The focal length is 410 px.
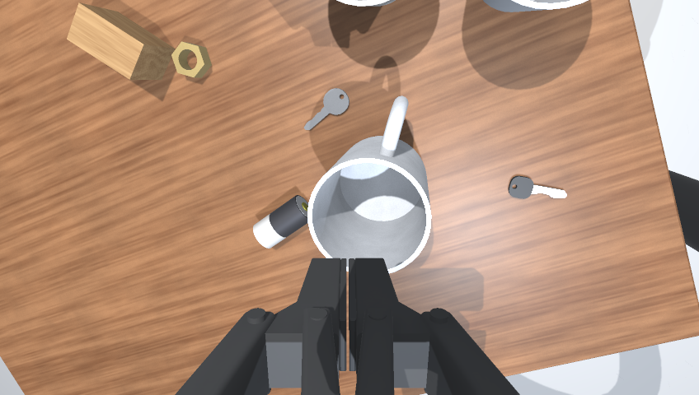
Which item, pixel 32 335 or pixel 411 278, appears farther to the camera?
pixel 32 335

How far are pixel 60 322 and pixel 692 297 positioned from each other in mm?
621

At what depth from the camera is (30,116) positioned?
0.394 metres

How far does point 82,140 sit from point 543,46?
41.3 cm

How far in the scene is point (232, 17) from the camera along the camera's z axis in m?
0.341

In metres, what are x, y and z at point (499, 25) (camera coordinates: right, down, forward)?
(0.114, -0.131, 0.312)

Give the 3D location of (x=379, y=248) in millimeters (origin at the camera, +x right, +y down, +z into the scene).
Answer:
(22, 37, 305)

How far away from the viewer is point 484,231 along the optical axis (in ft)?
1.171

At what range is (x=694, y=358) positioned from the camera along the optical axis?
128.1 centimetres

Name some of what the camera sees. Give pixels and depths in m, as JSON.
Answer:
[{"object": "key", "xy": [330, 106], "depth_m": 0.345}, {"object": "battery", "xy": [282, 222], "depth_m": 0.356}, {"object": "block", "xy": [119, 43], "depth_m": 0.317}, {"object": "nut", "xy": [182, 59], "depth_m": 0.349}, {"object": "mug", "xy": [373, 200], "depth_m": 0.360}]

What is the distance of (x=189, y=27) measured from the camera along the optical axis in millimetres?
349

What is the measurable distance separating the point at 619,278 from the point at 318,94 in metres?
0.299

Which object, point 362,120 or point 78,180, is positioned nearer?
point 362,120

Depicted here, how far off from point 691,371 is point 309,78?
1.593 metres

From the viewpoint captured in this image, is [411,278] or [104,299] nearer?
[411,278]

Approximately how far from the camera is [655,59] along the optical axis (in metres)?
1.080

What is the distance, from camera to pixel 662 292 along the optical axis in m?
0.348

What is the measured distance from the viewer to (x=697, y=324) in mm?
350
